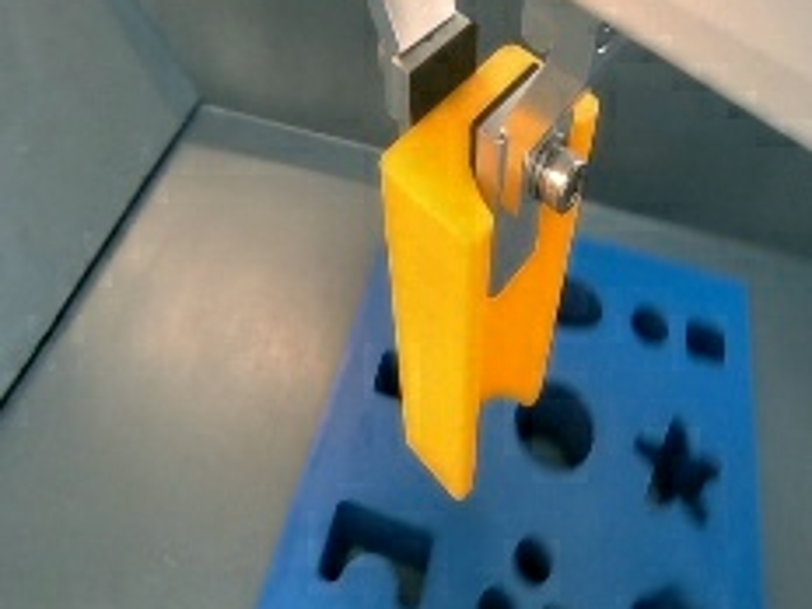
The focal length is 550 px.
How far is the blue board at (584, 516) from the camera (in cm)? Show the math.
Actual size ~ 23.7 cm
Edge pixels: (288, 516), (757, 516)
Size in the image = 757 - 288 = 469 px
Depth = focal length * actual size / size in the image = 550 * 23.7 / 469 = 27.8 cm
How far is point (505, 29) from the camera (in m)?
0.392
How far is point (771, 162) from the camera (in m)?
0.390
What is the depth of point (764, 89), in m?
0.065
